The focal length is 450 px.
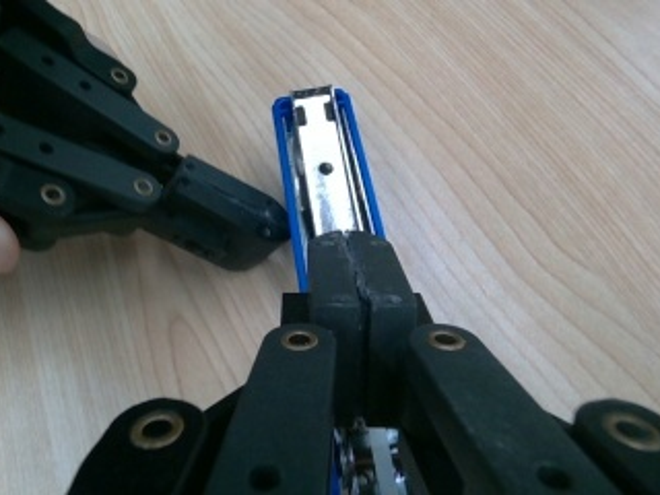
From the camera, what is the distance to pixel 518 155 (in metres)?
0.176

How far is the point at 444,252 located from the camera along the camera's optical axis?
0.515 ft

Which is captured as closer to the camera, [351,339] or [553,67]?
[351,339]

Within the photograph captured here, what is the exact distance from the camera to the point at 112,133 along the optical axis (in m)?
0.120

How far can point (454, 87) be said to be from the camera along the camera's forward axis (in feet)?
0.632

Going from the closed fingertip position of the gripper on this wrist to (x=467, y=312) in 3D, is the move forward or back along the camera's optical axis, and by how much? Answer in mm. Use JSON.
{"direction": "forward", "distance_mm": 34}

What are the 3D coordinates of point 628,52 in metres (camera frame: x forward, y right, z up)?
(0.200, 0.130, 0.085)

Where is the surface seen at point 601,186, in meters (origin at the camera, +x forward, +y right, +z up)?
(0.168, 0.099, 0.022)

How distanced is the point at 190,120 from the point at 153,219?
0.270 ft

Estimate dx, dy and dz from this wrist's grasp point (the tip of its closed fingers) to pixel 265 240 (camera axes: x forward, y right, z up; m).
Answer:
(0.021, -0.023, 0.009)

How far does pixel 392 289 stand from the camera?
3.01 inches

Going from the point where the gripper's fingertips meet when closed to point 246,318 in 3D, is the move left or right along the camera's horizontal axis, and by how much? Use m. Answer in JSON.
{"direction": "left", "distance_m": 0.032}

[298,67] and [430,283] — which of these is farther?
[298,67]

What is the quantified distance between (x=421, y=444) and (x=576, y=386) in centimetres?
9.0

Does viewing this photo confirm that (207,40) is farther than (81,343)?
Yes

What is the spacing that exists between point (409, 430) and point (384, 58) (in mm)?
172

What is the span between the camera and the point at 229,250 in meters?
0.136

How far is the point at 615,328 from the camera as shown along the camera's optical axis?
14.4cm

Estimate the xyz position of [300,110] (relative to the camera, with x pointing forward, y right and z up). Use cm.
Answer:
(12.3, -0.8, 3.8)

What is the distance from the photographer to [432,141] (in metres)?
0.180

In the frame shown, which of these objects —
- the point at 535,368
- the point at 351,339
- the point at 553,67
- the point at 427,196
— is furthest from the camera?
the point at 553,67

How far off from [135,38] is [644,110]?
228mm

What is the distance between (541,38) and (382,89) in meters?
0.079

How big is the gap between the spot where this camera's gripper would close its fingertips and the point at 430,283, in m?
0.049

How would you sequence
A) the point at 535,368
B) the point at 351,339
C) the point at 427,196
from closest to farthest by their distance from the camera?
the point at 351,339 < the point at 535,368 < the point at 427,196

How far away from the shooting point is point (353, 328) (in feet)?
0.249

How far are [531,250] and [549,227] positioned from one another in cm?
1.2
